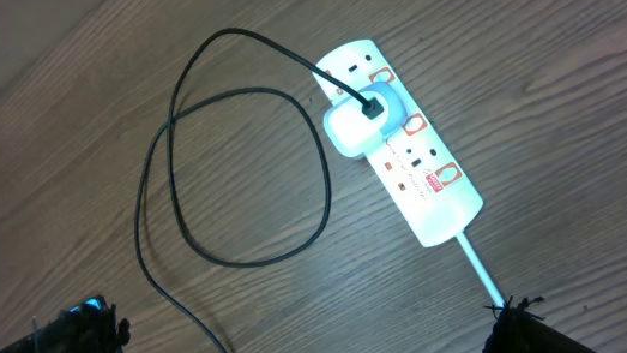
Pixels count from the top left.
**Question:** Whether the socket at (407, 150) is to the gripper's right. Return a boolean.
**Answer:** True

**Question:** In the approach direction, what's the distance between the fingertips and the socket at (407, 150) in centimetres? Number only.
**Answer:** 26.2

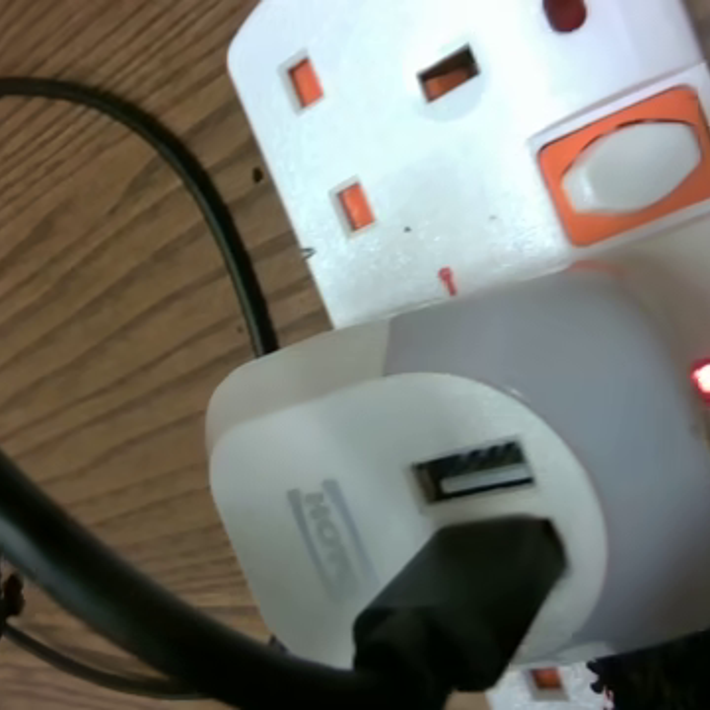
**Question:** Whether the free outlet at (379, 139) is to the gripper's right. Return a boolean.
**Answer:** True

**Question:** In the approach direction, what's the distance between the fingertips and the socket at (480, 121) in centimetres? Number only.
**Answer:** 2.7

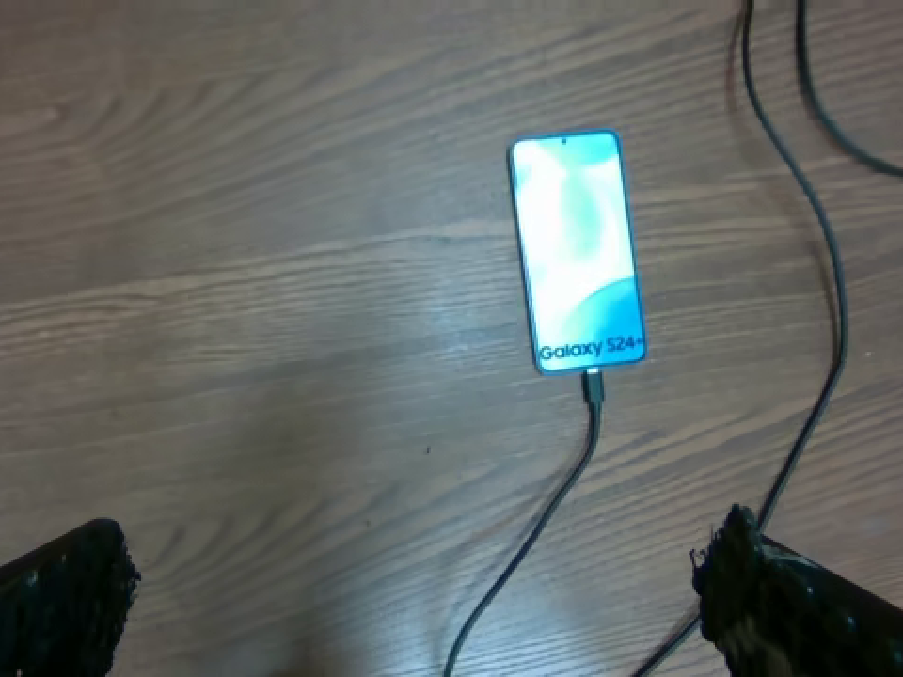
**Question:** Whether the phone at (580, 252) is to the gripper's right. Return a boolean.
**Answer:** True

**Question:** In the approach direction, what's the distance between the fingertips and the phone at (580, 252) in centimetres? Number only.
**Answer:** 32.3

